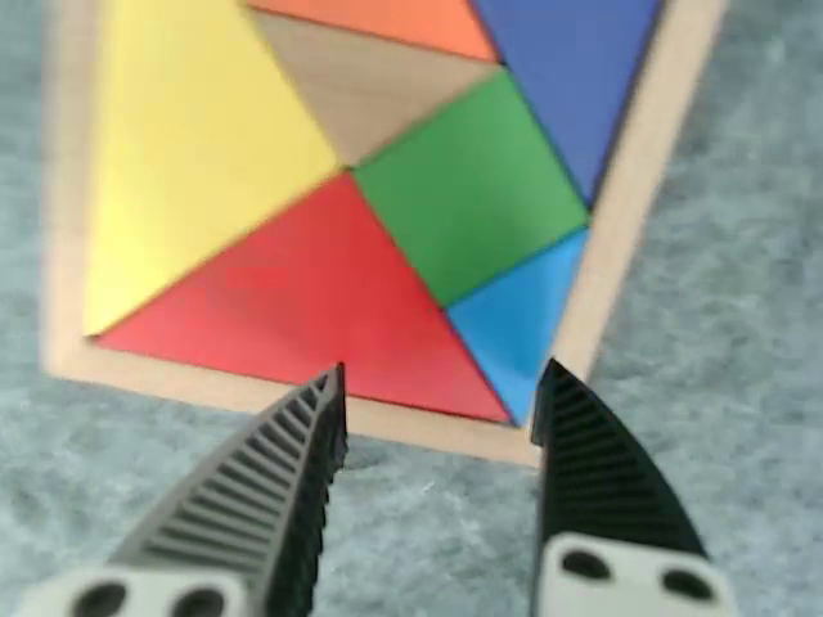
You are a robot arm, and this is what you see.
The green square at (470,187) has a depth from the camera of 0.118 m.
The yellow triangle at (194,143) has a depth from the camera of 0.117 m.
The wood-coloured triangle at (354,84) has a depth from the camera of 0.113 m.
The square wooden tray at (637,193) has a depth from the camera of 0.117 m.
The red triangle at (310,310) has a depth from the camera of 0.129 m.
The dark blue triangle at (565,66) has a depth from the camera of 0.111 m.
